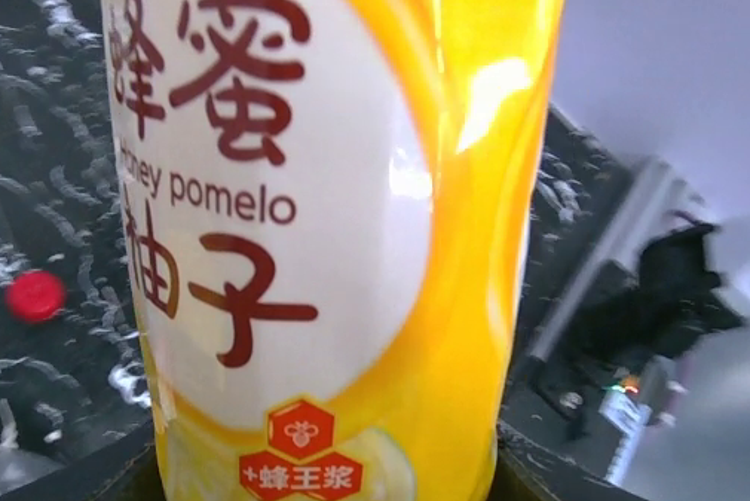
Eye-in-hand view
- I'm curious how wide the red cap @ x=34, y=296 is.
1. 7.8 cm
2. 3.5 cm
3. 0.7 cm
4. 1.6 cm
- 2. 3.5 cm
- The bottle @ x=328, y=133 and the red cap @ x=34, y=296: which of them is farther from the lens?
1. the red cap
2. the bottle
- 1. the red cap
